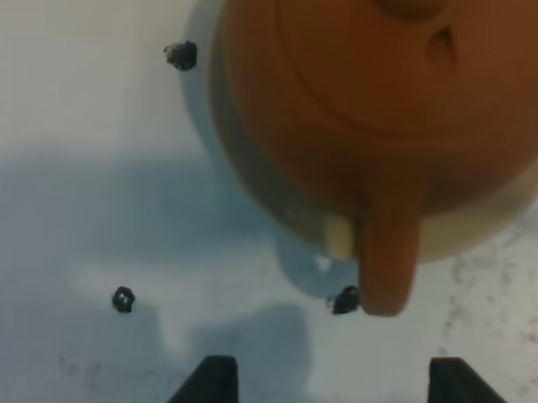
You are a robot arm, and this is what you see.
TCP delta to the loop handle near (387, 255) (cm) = right: 1, up: 1, forward: 3
